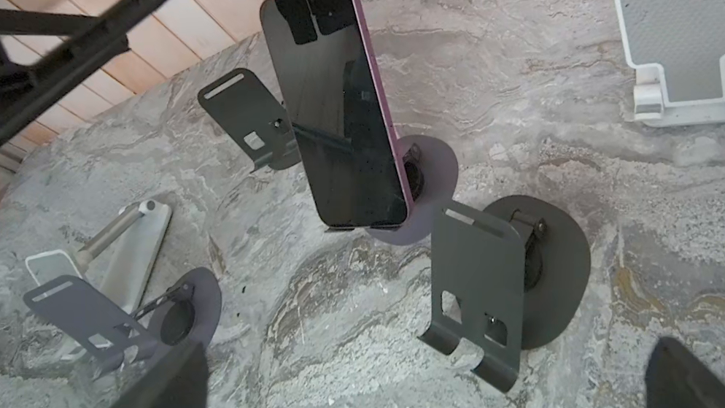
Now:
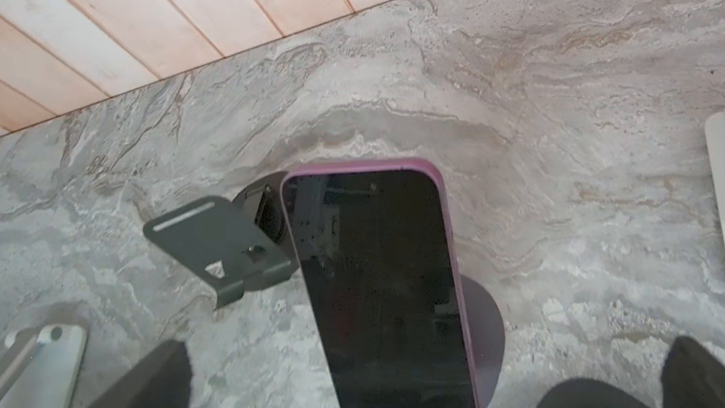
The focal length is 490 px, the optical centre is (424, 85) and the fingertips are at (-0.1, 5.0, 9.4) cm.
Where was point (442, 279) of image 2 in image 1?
[360, 65]
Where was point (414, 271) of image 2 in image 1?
[344, 60]
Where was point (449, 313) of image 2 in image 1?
[371, 98]
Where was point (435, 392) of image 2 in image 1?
[369, 170]
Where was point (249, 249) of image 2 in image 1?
[274, 122]
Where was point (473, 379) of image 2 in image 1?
[396, 162]
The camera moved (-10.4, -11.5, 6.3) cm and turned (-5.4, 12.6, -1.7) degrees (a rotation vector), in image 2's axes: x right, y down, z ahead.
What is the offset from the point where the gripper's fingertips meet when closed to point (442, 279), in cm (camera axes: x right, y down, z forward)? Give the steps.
In image 1: (360, 65)
Lens distortion: small
With the camera's turn undone = (360, 65) rotated by (5.4, -12.6, 1.7) degrees = (245, 12)
Parallax in y = 12 − 279 = -267 px
Pixels from centre = 12 − 85 = -73 px
Depth = (focal length × move down − pixels from centre × move ahead) / parallax = (490 × (-11.5) − (-73) × 6.3) / (-267) = (-5635 − (-459.9)) / (-267) = -5175.1 / (-267) = 19.4 cm
Right of the camera ≈ 0.7 cm
Down from the camera ≈ 7.2 cm
From the fingertips = (right, down, depth) − fingertips = (0.7, 7.2, 19.4) − (-0.1, 5.0, 9.4) = (0.8, 2.2, 10.0) cm
Between the fingers? no
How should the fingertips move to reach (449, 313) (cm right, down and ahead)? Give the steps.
In image 1: (371, 98)
Lens distortion: small
With the camera's turn undone = (371, 98) rotated by (5.4, -12.6, 1.7) degrees = (257, 48)
Parallax in y = 48 − 313 = -265 px
Pixels from centre = 48 − 85 = -37 px
Depth = (focal length × move down − pixels from centre × move ahead) / parallax = (490 × (-11.5) − (-37) × 6.3) / (-265) = (-5635 − (-233.1)) / (-265) = -5401.9 / (-265) = 20.4 cm
Right of the camera ≈ 1.1 cm
Down from the camera ≈ 8.9 cm
From the fingertips = (right, down, depth) − fingertips = (1.1, 8.9, 20.4) − (-0.1, 5.0, 9.4) = (1.2, 3.9, 11.0) cm
Between the fingers? no
